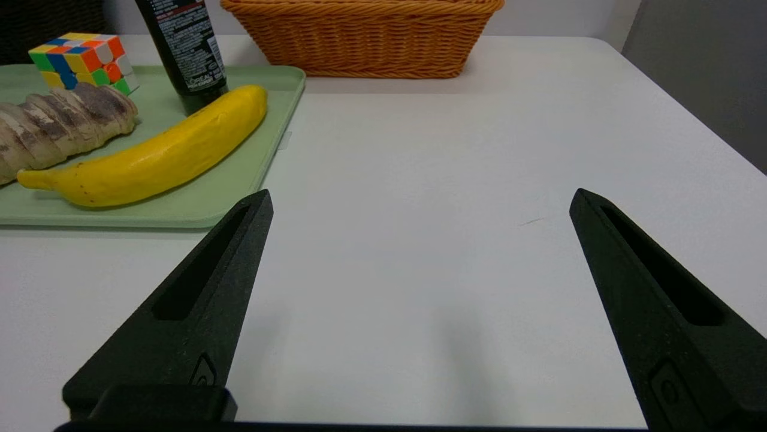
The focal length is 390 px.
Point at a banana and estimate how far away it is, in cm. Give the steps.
Location: (156, 156)
Endpoints: (59, 194), (266, 115)
Apparent size = sqrt((266 - 59)^2 + (194 - 115)^2) = 222 px
True size: about 16.7 cm
Distance from the camera = focal length * true size / apparent size = 390 * 16.7 / 222 = 29.3 cm
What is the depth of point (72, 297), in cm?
22.2
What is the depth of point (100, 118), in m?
0.329
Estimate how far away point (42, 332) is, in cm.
20.5
